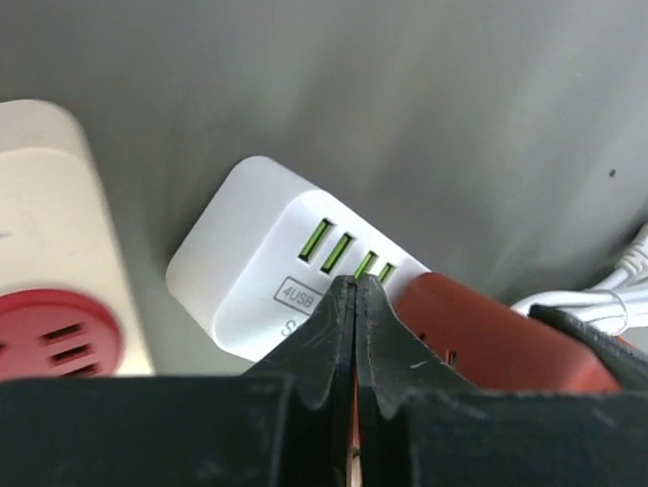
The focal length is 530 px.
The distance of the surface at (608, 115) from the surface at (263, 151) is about 17 cm.
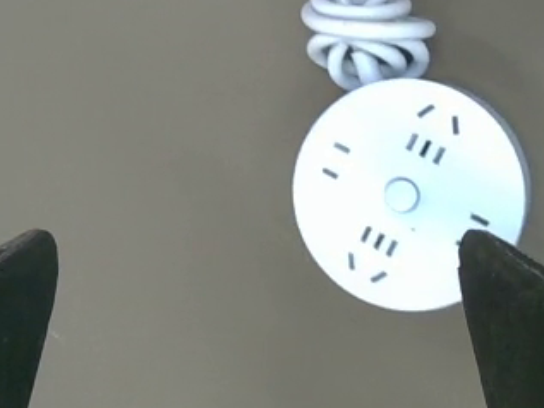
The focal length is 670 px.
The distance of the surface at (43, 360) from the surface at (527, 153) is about 30 cm.
